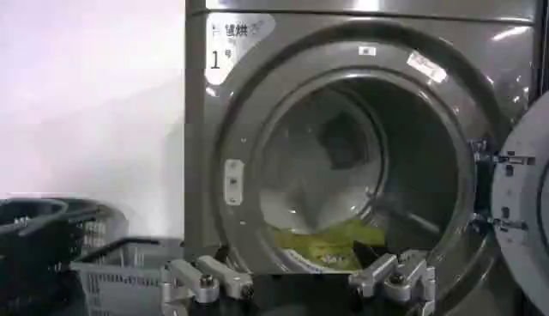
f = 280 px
**How far off is the spot at 244,215 from whoever took this picture?**
approximately 192 mm

**I want to know how far the spot at 343,15 is from the camera.**
approximately 188 mm

**I want to know how far the spot at 359,41 is from the camera.**
approximately 196 mm

**The spot at 509,46 — depth?**
approximately 187 mm

**How far does the camera sit from the spot at 211,25?**
approximately 185 mm

**what depth is the spot at 477,276 at**
approximately 196 mm

